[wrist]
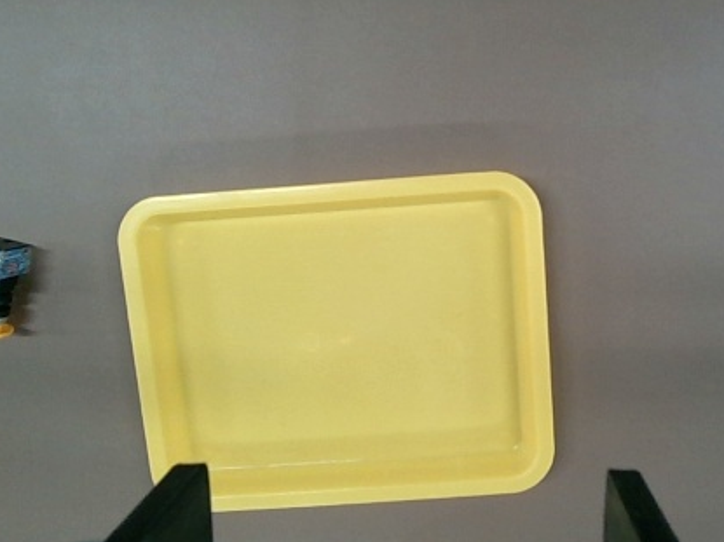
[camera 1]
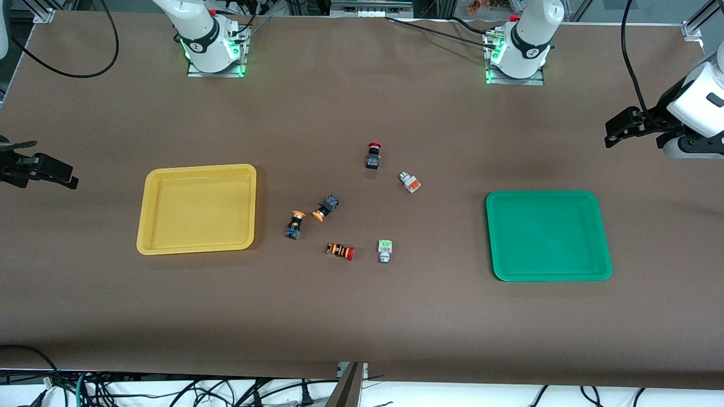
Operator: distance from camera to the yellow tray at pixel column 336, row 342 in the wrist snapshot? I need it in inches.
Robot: 22.3 inches
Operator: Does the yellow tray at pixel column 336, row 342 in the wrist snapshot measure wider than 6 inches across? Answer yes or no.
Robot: yes
